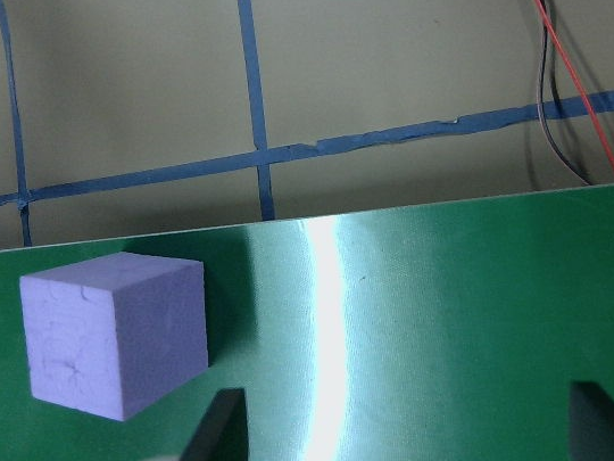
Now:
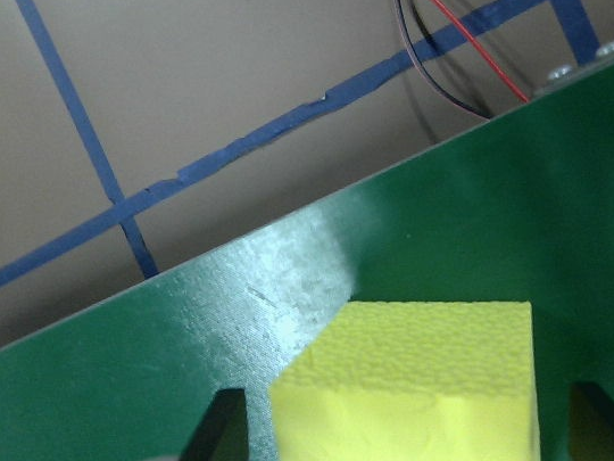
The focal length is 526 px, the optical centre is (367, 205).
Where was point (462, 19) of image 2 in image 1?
[589, 96]
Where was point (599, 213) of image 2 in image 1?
out of view
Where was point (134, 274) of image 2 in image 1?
[254, 213]
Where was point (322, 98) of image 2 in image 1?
[454, 121]
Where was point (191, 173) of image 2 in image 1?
[327, 146]
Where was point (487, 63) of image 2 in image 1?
[598, 137]
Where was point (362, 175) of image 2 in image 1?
[465, 192]
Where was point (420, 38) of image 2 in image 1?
[550, 99]
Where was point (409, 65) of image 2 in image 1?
[535, 118]
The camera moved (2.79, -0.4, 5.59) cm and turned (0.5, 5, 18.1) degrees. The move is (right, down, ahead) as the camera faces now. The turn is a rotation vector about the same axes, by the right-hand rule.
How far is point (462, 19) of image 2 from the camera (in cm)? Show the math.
Match in image 1: (589, 96)
Lens distortion: small
Corrected for the turn = (589, 96) rotated by (-0.5, -5, -18.1) degrees = (495, 49)
Disparity in x = 495 - 462 = 33 px
Pixels from centre = 495 - 367 = 128 px
Depth = (focal length * move right - pixels from centre * move ahead) / disparity = (526 * 2.79 - 128 * 5.59) / 33 = (1467.54 - 715.52) / 33 = 752.02 / 33 = 22.8 cm
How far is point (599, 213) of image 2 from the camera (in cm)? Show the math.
Match in image 1: out of view, so can't triangulate
Depth by eye: about 15.1 cm
